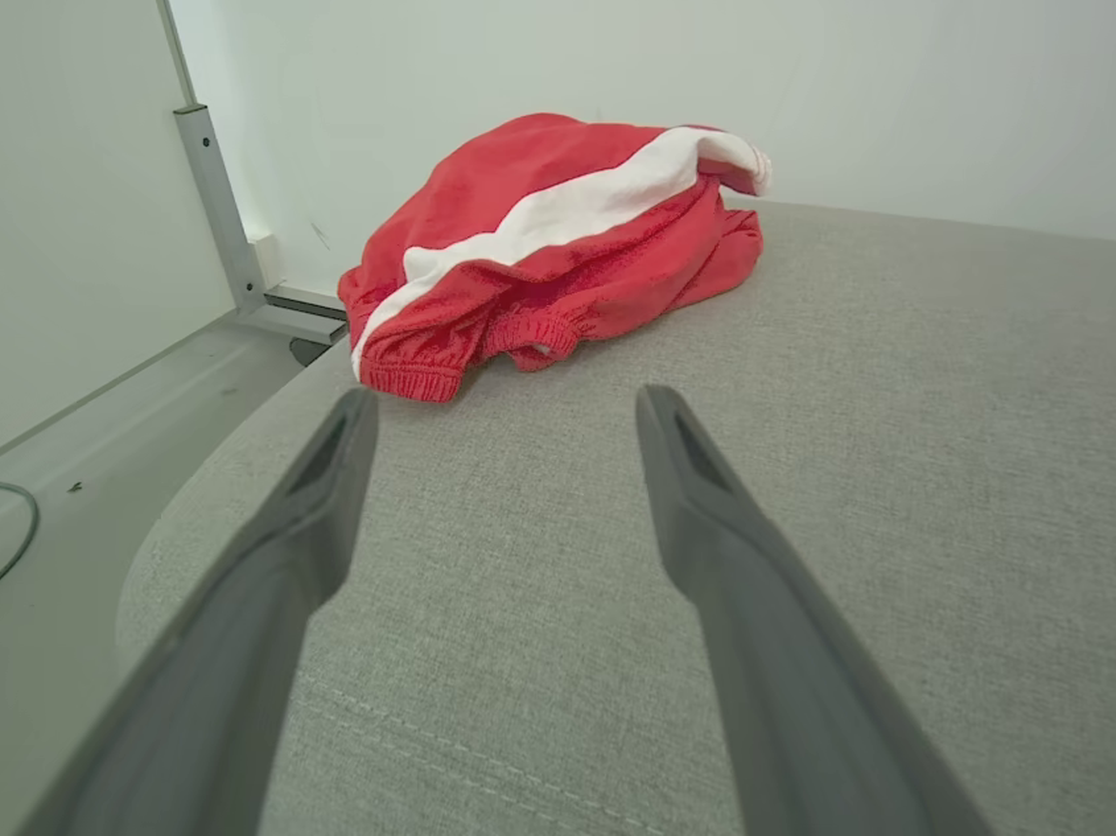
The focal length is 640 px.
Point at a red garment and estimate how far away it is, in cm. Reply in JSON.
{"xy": [567, 233], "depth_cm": 33.6}
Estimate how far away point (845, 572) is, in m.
0.227
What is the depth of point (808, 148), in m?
0.637
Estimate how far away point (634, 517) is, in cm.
25.6
